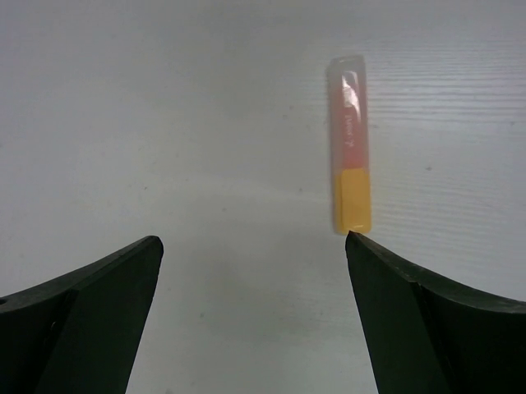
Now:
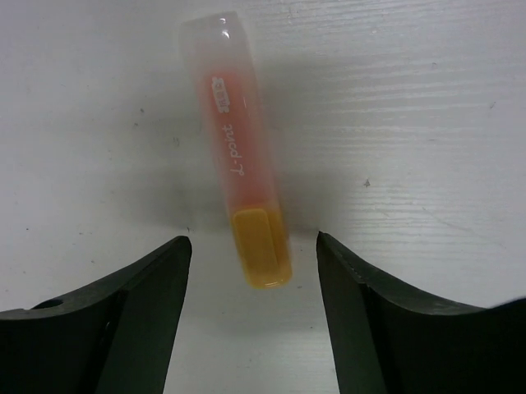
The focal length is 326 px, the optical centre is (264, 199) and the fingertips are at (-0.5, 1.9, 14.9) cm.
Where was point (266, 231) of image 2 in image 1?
[362, 186]
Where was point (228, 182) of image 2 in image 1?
[341, 151]
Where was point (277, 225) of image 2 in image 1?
[367, 185]
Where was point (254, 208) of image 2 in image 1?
[355, 169]
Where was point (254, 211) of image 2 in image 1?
[355, 170]
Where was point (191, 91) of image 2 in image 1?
[326, 98]
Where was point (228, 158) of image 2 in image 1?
[344, 135]
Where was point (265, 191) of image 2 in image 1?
[364, 160]
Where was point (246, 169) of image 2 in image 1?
[355, 143]
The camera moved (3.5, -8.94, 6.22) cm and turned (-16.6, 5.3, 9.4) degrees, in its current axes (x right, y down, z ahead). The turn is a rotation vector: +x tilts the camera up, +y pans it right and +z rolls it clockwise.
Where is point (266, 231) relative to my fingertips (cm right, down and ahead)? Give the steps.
Match in image 1: (362, 186)
Lens distortion: small
Corrected for the turn = (362, 186) rotated by (16.6, -5.3, -9.4) degrees = (323, 75)
Parallax in y = 75 - 231 = -156 px
Pixels from centre = 75 - 199 = -124 px
Depth = (focal length * move down - pixels from centre * move ahead) / parallax = (326 * (-8.94) - (-124) * 6.22) / (-156) = (-2914.44 - (-771.28)) / (-156) = -2143.16 / (-156) = 13.7 cm
Right of the camera = (x - centre x) * depth / focal length = (266 - 264) * 13.7 / 326 = 0.1 cm
Down from the camera = (y - centre y) * depth / focal length = (231 - 199) * 13.7 / 326 = 1.3 cm
Offset = (right, down, depth) - fingertips = (0.1, 1.3, 13.7) - (-0.5, 1.9, 14.9) = (0.6, -0.6, -1.2) cm
If I closed now, would that point be between the fingertips? maybe
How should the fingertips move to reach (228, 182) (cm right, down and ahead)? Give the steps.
Match in image 1: (341, 151)
Lens distortion: small
Corrected for the turn = (341, 151) rotated by (16.6, -5.3, -9.4) degrees = (298, 38)
Parallax in y = 38 - 182 = -144 px
Pixels from centre = 38 - 199 = -161 px
Depth = (focal length * move down - pixels from centre * move ahead) / parallax = (326 * (-8.94) - (-161) * 6.22) / (-144) = (-2914.44 - (-1001.42)) / (-144) = -1913.02 / (-144) = 13.3 cm
Right of the camera = (x - centre x) * depth / focal length = (228 - 264) * 13.3 / 326 = -1.5 cm
Down from the camera = (y - centre y) * depth / focal length = (182 - 199) * 13.3 / 326 = -0.7 cm
Offset = (right, down, depth) - fingertips = (-1.5, -0.7, 13.3) - (-0.5, 1.9, 14.9) = (-1.0, -2.6, -1.6) cm
If I closed now, would that point be between the fingertips? no
